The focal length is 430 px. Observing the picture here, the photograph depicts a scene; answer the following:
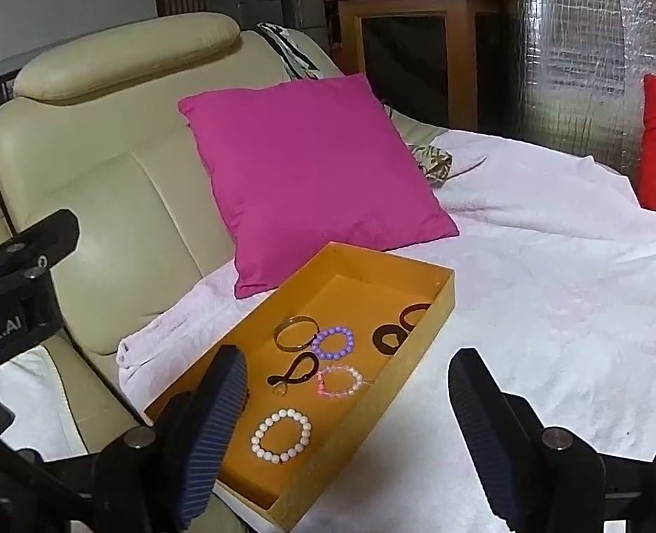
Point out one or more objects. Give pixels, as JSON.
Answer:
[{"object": "dark brown bracelet", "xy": [400, 330]}]

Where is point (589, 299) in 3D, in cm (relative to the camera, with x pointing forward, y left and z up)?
(53.5, -37.4, -5.3)

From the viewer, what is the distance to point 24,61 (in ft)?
9.258

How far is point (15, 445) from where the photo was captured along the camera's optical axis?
16.35 inches

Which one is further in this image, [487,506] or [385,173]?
[385,173]

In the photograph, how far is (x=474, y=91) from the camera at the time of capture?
1.022 metres

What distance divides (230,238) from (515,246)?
490 millimetres

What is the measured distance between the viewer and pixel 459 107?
106.4 cm

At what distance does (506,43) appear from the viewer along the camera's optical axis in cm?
105.5

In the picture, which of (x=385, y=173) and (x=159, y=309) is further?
(x=385, y=173)

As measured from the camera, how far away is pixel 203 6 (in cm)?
398.3

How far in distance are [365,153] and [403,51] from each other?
561 mm

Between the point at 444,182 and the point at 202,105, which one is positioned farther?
the point at 444,182

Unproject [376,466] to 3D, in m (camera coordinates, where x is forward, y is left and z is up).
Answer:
(0.400, -0.047, -0.203)

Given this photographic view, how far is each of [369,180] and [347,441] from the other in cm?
43.9

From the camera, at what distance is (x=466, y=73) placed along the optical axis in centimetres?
99.3

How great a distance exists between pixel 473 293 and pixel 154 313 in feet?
1.614

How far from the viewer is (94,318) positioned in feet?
2.038
